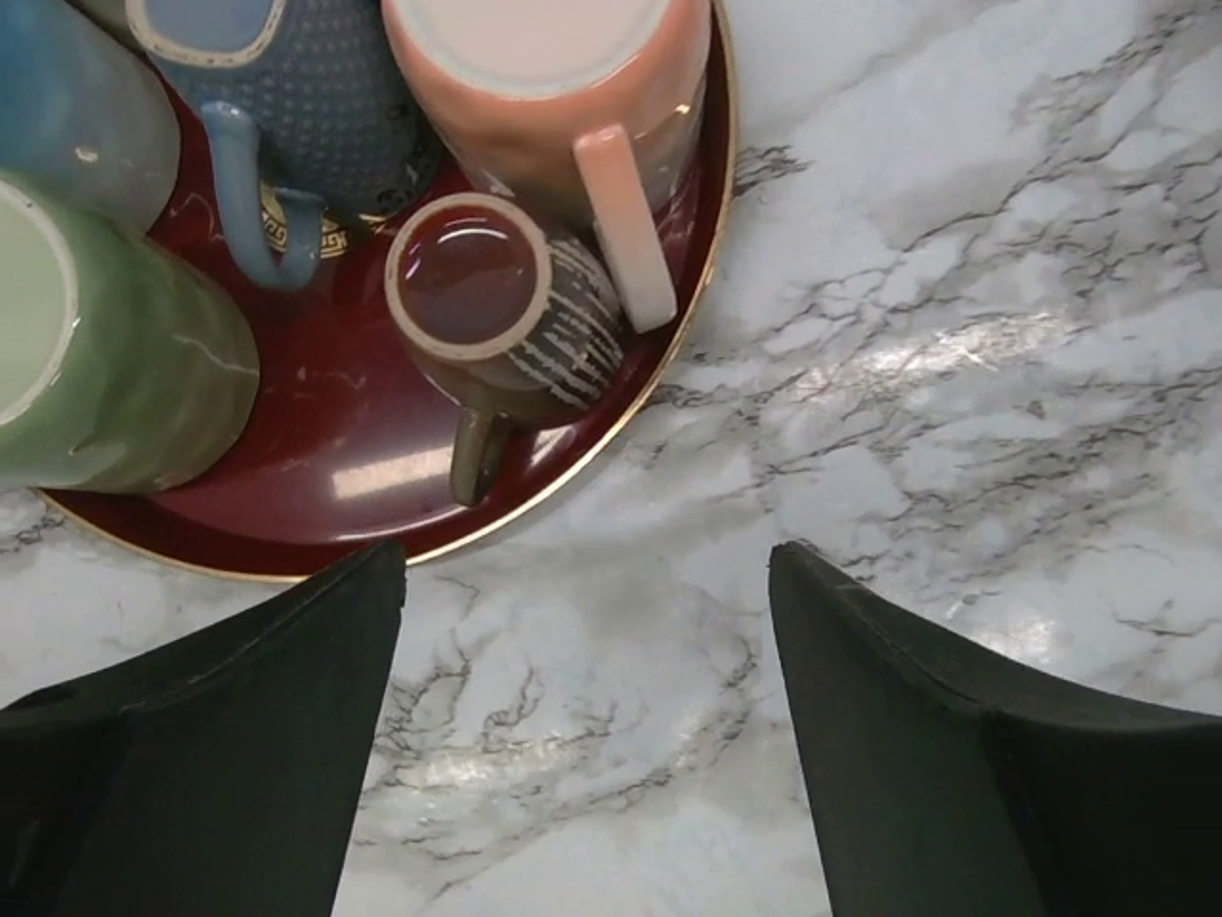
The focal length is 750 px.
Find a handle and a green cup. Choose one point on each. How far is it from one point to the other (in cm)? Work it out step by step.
Handle: at (625, 228), depth ≈ 20.4 cm
Green cup: at (128, 358), depth ≈ 19.9 cm
Gap in the image plane ≈ 13.8 cm
Depth gap = 20.4 - 19.9 = 0.5 cm
Straight-line distance = √(gap in the image plane² + depth gap²) = √(13.8² + 0.5²) = 13.8 cm
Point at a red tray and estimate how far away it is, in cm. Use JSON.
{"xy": [337, 467], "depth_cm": 27.2}
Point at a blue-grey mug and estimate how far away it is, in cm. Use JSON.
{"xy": [298, 94], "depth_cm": 19.8}
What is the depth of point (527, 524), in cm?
27.1
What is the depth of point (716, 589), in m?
0.27
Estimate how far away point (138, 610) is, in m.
0.28
